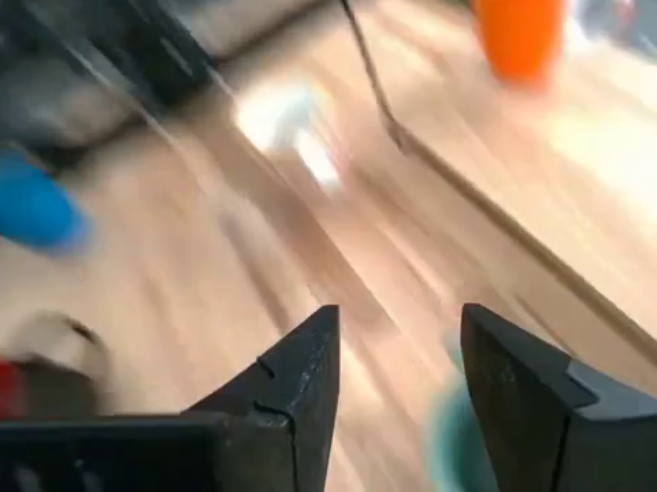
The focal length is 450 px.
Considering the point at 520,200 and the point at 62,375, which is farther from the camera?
the point at 62,375

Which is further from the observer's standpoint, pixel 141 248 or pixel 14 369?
pixel 141 248

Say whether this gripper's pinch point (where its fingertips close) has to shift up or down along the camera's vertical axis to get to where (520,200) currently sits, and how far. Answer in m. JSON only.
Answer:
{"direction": "up", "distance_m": 0.055}

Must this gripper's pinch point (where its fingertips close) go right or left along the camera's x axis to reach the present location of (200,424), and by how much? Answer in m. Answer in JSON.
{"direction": "left", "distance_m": 0.030}

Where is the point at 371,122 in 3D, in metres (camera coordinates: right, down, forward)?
(0.050, -0.140, 0.504)

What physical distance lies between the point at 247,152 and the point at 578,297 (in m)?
0.394

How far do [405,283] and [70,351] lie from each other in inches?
13.79

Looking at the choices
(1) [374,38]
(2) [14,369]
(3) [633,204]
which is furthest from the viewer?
(1) [374,38]

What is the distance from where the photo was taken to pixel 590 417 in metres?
0.055

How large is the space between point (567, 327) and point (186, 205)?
0.419 m

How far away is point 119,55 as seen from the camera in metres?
0.580

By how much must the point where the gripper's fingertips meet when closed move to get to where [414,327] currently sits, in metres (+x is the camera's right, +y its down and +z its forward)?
(0.051, 0.048, 0.255)

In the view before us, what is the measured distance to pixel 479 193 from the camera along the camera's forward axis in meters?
0.360

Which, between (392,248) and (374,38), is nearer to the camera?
(392,248)

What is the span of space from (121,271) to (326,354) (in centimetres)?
49.0

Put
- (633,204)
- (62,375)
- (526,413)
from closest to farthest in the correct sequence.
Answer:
(526,413), (633,204), (62,375)

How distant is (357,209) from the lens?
0.445 metres

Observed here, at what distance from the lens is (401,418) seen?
32.9 centimetres

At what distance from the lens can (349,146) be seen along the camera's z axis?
19.52 inches

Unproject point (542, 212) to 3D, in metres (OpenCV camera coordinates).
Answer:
(0.163, -0.025, 0.325)

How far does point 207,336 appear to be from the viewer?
42.6cm

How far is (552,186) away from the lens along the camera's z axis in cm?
33.4

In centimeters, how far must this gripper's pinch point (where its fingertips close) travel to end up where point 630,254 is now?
25.9

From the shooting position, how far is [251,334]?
0.412 m

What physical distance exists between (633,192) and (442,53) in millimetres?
302

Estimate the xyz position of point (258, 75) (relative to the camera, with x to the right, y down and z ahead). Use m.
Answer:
(-0.096, -0.236, 0.626)

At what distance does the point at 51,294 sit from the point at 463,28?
0.580m
